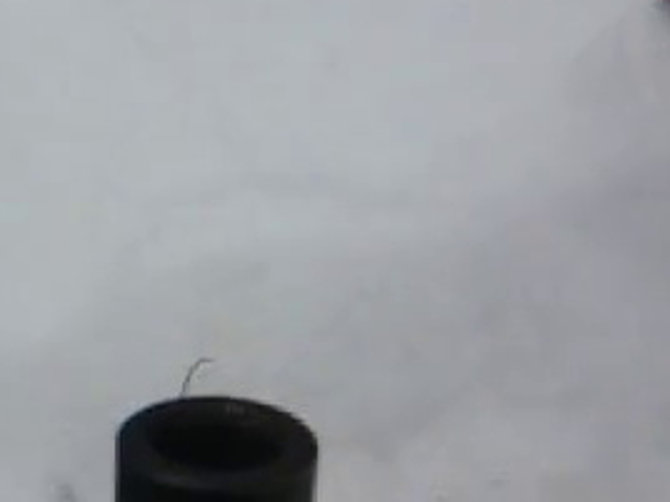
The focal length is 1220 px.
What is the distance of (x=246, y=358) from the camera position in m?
0.335

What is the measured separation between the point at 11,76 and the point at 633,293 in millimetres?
253

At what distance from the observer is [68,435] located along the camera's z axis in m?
0.331

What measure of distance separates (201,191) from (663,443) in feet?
0.543

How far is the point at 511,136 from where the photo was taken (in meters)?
0.370

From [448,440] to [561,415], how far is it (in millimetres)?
27

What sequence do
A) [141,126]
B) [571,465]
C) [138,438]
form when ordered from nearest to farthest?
1. [138,438]
2. [571,465]
3. [141,126]

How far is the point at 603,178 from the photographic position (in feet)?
1.147

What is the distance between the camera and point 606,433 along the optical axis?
0.965 ft

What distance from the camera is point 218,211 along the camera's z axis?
0.379 meters

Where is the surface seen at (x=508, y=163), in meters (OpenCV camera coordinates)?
(0.050, -0.025, 0.363)

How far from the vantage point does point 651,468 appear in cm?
28.6

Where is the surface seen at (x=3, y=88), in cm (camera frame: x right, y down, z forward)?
(-12.4, -6.1, 45.4)

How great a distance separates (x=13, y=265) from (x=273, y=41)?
12.1 cm

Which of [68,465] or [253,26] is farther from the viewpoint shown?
[253,26]

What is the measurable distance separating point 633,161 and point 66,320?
0.555 ft

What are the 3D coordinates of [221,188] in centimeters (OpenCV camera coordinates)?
(-3.6, -2.0, 38.6)

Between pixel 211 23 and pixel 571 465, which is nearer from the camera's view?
pixel 571 465

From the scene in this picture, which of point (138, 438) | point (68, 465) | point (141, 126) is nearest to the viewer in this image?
point (138, 438)

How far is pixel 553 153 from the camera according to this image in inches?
14.22

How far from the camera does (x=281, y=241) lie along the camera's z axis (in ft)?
1.194

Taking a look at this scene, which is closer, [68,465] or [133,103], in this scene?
[68,465]

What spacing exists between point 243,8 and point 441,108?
0.100 metres
